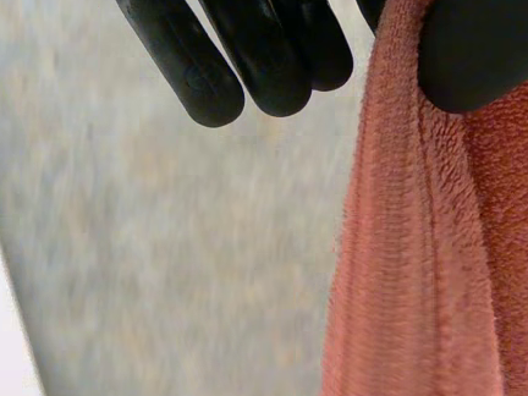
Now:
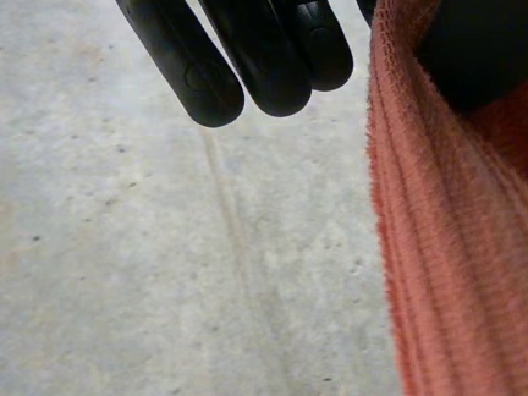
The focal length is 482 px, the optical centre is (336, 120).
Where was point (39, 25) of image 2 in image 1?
out of view
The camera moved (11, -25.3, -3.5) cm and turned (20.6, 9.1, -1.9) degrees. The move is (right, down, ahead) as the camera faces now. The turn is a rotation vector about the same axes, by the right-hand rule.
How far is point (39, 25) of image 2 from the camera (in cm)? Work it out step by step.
Same point in image 1: out of view, so can't triangulate
Estimated depth: about 81.4 cm
